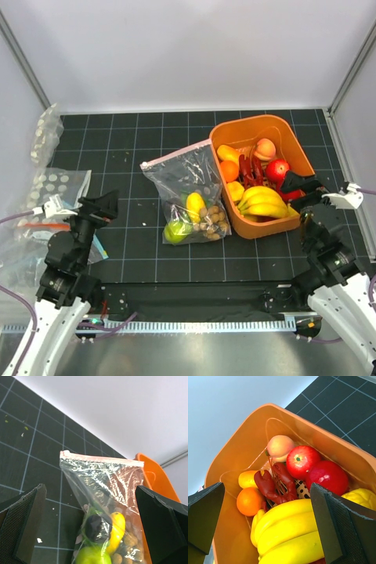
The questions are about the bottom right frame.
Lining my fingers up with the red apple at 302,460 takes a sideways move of 7.0 cm right.
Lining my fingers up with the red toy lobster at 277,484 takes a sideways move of 2.3 cm right.
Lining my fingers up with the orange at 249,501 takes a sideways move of 4.6 cm left.
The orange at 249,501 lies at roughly 36.8 cm from the camera.
